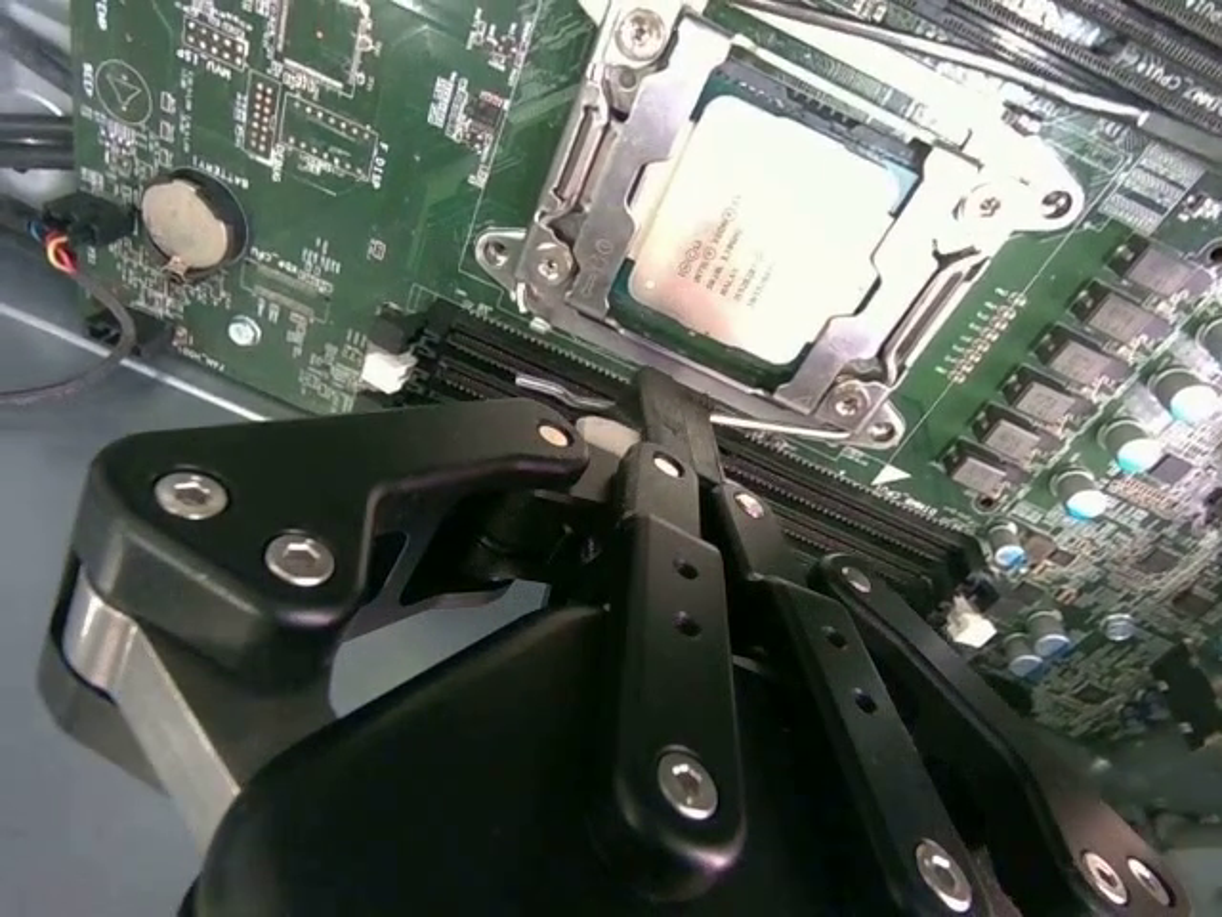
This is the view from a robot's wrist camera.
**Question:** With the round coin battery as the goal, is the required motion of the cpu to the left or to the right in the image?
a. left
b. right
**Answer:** a.

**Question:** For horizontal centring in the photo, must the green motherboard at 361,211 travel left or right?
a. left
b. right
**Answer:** b.

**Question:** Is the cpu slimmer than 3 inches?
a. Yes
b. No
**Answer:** a.

